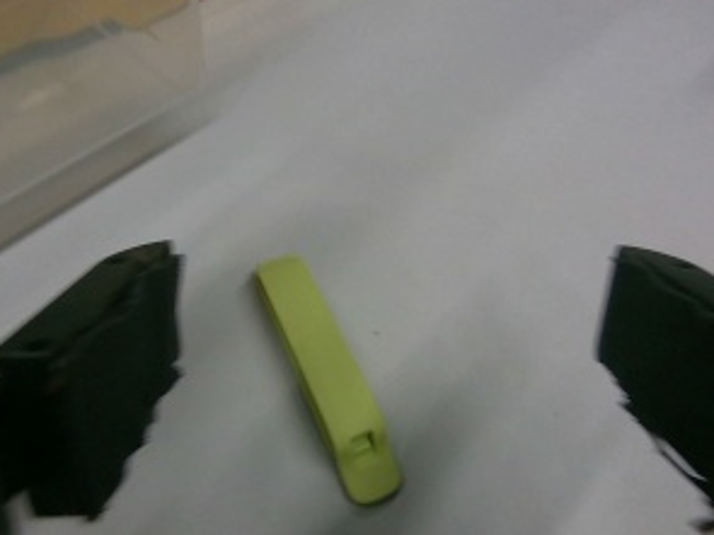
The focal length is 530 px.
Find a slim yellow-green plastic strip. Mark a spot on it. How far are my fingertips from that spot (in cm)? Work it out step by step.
Where the fingertips would meet: pixel (389, 284), depth ≈ 11.2 cm
Slim yellow-green plastic strip: pixel (327, 374), depth ≈ 12.4 cm
Forward = object depth - fingertip depth = 12.4 - 11.2 = 1.2 cm
Right of the fingertips ≈ -1.3 cm
Down from the fingertips ≈ 2.2 cm
Straight-line distance = sqrt(forward^2 + right^2 + down^2) = sqrt(1.2^2 + (-1.3)^2 + 2.2^2) = 2.8 cm
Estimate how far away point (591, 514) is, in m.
0.124
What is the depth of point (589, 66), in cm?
22.0
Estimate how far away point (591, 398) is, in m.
0.140
